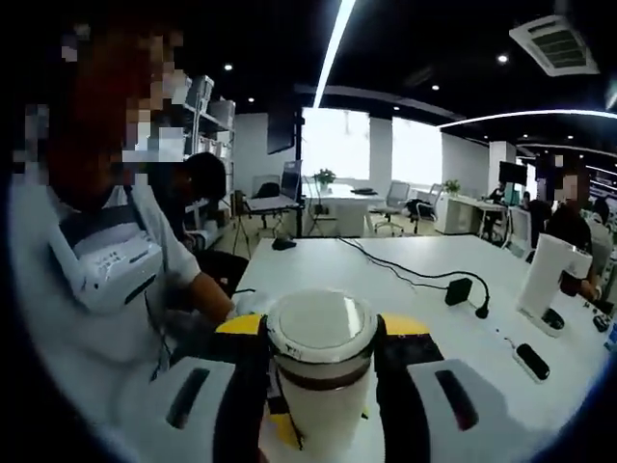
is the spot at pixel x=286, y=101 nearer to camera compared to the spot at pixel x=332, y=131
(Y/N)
Y

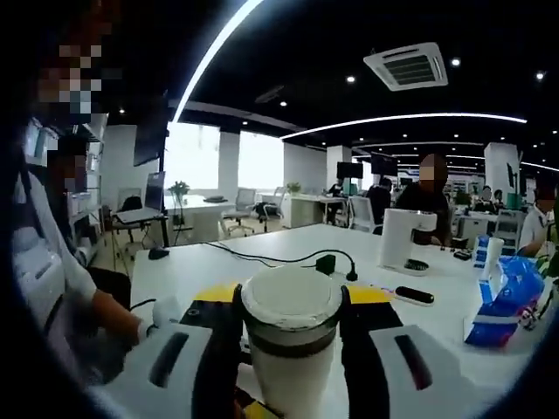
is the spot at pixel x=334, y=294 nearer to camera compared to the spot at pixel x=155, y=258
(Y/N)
Y

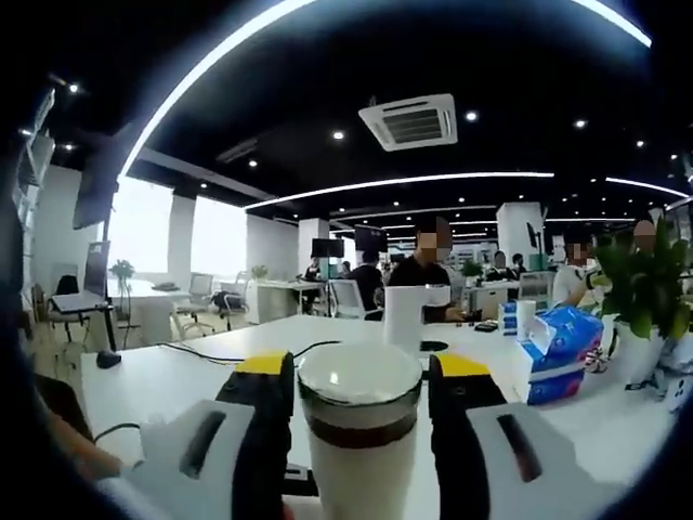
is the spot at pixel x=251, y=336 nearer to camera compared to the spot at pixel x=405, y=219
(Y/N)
Y

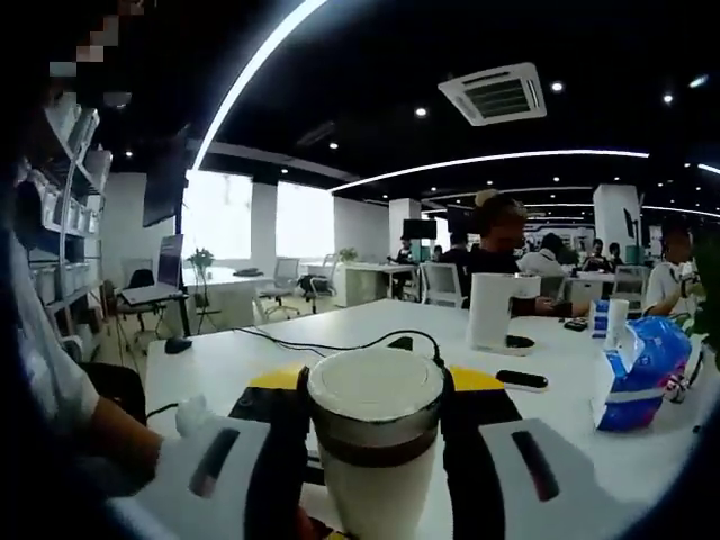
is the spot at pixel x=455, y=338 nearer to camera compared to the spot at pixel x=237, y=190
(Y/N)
Y

